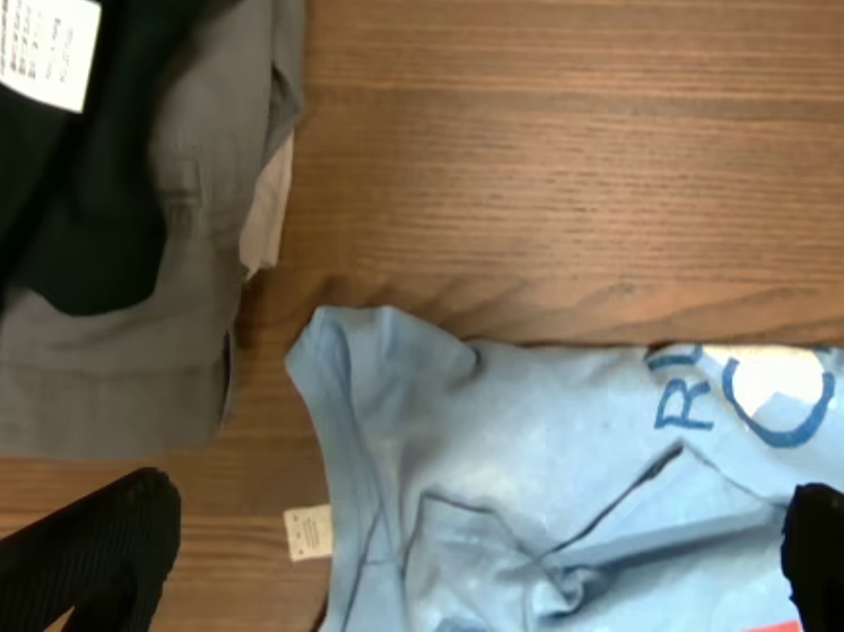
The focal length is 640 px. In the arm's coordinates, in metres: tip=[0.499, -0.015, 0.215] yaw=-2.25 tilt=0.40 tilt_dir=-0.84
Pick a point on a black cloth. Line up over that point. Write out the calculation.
Black cloth: at (4, 193)
Spot straight below the gripper: (453, 319)
Offset right in the image ≈ -0.117 m
Offset up in the image ≈ 0.051 m
Image right, in the arm's axes = (cos(yaw), sin(yaw)) = (cos(-2.25), sin(-2.25)) = (-0.628, -0.778)
Image up, in the arm's axes = (-sin(yaw), cos(yaw)) = (0.778, -0.628)
Move = offset right * image right + offset up * image up = -0.117 * (-0.628, -0.778) + 0.051 * (0.778, -0.628) = (0.113, 0.059) m
Goal = tip + move = (0.499, -0.015) + (0.113, 0.059) = (0.612, 0.044) m
Distance to move = sqrt(0.113^2 + 0.059^2) = 0.127 m
Lined up before the move (within 0.02 m)? 0.127 >= 0.02, so no
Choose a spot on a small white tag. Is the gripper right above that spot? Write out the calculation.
Small white tag: at (32, 22)
Spot straight below the gripper: (453, 319)
Offset right in the image ≈ -0.097 m
Offset up in the image ≈ 0.088 m
Image right, in the arm's axes = (cos(yaw), sin(yaw)) = (cos(-2.25), sin(-2.25)) = (-0.628, -0.778)
Image up, in the arm's axes = (-sin(yaw), cos(yaw)) = (0.778, -0.628)
Move = offset right * image right + offset up * image up = -0.097 * (-0.628, -0.778) + 0.088 * (0.778, -0.628) = (0.129, 0.020) m
Goal = tip + move = (0.499, -0.015) + (0.129, 0.020) = (0.628, 0.005) m
Distance to move = sqrt(0.129^2 + 0.020^2) = 0.131 m
Lined up (within 0.02 m)? 0.131 >= 0.02, so no
